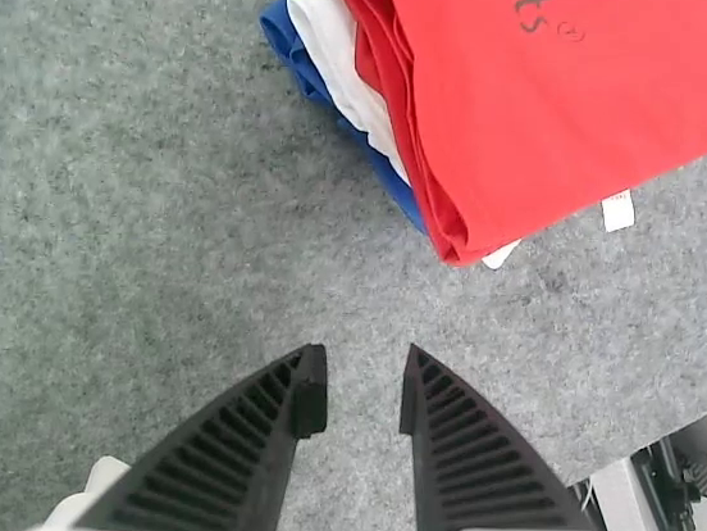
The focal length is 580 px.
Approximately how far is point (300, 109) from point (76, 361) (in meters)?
0.14

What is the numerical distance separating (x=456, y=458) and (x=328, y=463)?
167 mm

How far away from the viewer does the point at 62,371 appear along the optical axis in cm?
21.9

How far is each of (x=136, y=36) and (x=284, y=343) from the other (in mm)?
137

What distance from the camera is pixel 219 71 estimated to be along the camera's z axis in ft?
0.79

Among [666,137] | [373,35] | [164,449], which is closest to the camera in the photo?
[164,449]

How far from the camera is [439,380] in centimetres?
12.0

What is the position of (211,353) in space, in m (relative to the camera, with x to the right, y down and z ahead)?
(-0.058, 0.036, 0.238)

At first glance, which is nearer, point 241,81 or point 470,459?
point 470,459

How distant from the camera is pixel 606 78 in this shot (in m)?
0.23

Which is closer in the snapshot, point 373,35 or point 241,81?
point 373,35

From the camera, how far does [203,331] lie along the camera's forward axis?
9.34 inches

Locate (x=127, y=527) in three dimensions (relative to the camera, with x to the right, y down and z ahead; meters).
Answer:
(-0.030, 0.035, 0.078)

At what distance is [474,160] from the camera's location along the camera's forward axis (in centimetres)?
20.1

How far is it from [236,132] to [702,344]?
10.70 inches

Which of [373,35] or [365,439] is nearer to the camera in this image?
[373,35]

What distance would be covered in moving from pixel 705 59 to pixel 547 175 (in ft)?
0.29

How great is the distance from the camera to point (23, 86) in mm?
220

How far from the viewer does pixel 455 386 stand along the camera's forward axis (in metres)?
0.12

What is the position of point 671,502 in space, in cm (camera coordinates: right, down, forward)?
(53.4, 39.7, 96.0)

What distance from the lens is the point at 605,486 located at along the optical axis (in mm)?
1026

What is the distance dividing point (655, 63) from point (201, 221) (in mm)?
195

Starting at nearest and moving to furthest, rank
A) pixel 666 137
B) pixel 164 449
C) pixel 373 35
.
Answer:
pixel 164 449 < pixel 373 35 < pixel 666 137
